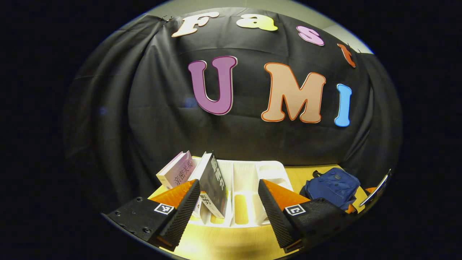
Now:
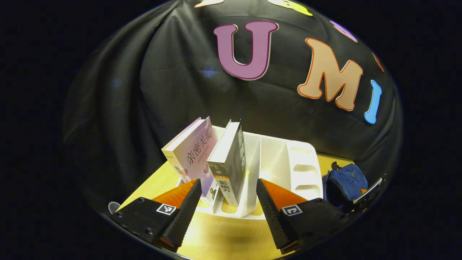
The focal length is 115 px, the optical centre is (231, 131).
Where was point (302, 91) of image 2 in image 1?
[266, 117]
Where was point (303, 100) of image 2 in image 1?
[269, 125]
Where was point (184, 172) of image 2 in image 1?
hidden
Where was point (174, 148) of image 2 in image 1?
[165, 173]
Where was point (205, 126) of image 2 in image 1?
[186, 158]
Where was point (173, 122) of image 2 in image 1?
[161, 154]
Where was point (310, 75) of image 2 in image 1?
[271, 101]
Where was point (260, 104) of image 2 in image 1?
[232, 134]
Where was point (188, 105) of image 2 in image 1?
[172, 139]
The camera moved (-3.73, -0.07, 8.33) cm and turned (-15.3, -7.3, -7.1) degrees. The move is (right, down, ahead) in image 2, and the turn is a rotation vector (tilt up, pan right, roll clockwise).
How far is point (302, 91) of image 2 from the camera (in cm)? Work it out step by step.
Same point in image 1: (266, 117)
Lens distortion: too large to triangulate
Estimated depth ≈ 36.6 cm
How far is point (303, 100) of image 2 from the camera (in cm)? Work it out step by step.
Same point in image 1: (269, 125)
Lens distortion: too large to triangulate
Estimated depth ≈ 39.2 cm
